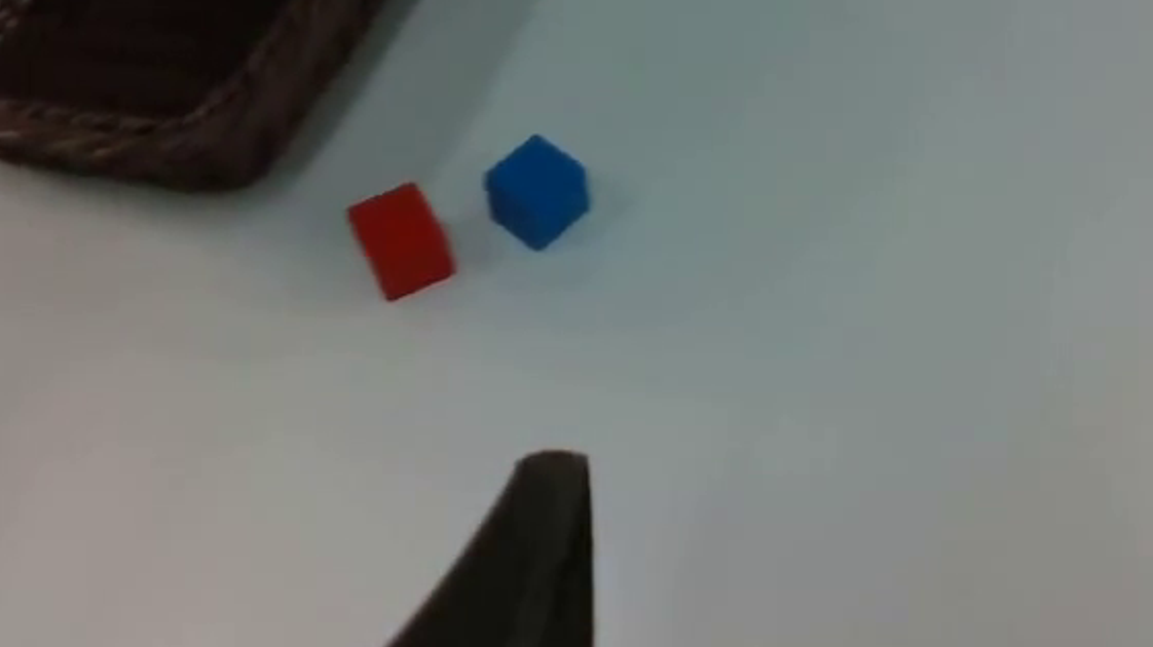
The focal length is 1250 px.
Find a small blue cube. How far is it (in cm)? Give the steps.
Location: (533, 192)
Endpoints: (502, 226), (572, 156)
Apparent size = sqrt((572 - 502)^2 + (226 - 156)^2) = 99 px
Real size ≈ 4.0 cm
Depth = focal length * real size / apparent size = 1250 * 4.0 / 99 = 50.5 cm
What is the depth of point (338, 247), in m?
0.50
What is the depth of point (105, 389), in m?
0.46
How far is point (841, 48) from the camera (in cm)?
55.9
